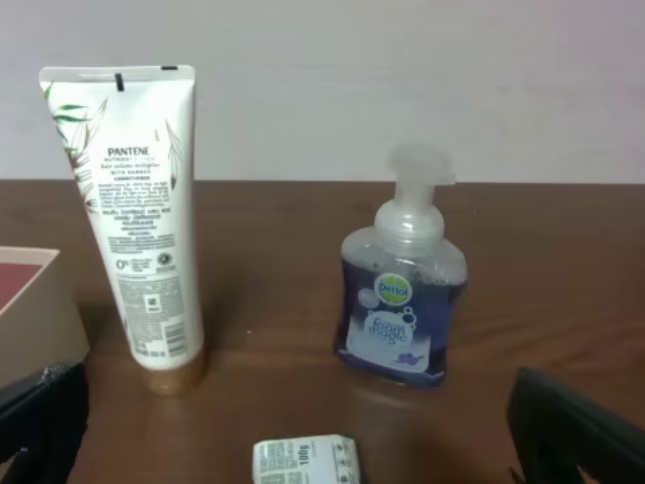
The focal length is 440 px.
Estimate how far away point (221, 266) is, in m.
0.433
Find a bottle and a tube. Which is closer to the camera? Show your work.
Bottle: at (402, 262), depth ≈ 27.0 cm
Tube: at (122, 109), depth ≈ 21.9 cm
Depths: 21.9 < 27.0
Answer: tube
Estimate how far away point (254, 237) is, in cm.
48.3
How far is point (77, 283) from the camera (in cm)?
40.8
